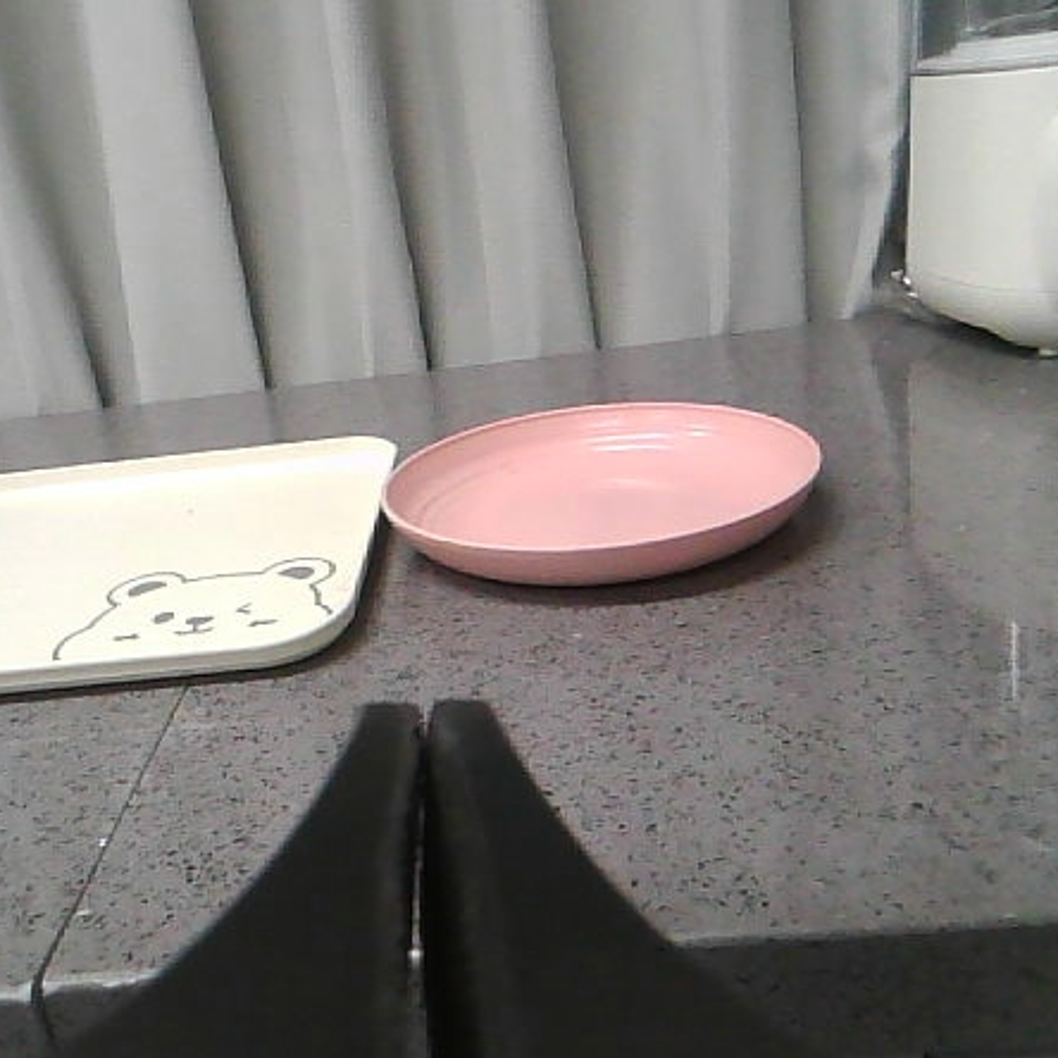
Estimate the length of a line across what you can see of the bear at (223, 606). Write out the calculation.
Real size ≈ 10.1 cm
Edge pixels: (92, 620), (322, 597)
Apparent size = √((322 − 92)² + (620 − 597)²) = 231 px
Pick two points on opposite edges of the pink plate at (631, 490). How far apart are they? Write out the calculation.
Real size ≈ 18.8 cm
Edge pixels: (387, 515), (816, 472)
Apparent size = √((816 − 387)² + (515 − 472)²) = 431 px
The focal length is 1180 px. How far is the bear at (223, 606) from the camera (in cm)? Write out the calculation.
Depth = focal length × real size / apparent size = 1180 × 10.1 / 231 = 51.6 cm
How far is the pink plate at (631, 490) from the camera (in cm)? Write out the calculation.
Depth = focal length × real size / apparent size = 1180 × 18.8 / 431 = 51.5 cm
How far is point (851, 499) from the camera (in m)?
0.536
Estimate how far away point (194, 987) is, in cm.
6.9
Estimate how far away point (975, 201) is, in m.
0.698
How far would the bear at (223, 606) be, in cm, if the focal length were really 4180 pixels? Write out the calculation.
Depth = focal length × real size / apparent size = 4180 × 10.1 / 231 = 182.8 cm
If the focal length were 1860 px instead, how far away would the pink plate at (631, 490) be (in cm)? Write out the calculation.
Depth = focal length × real size / apparent size = 1860 × 18.8 / 431 = 81.1 cm
